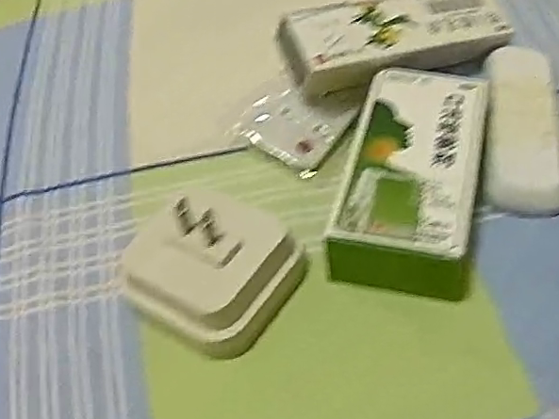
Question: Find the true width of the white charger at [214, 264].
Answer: 6.6 cm.

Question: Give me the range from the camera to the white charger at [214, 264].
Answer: 27.3 cm.

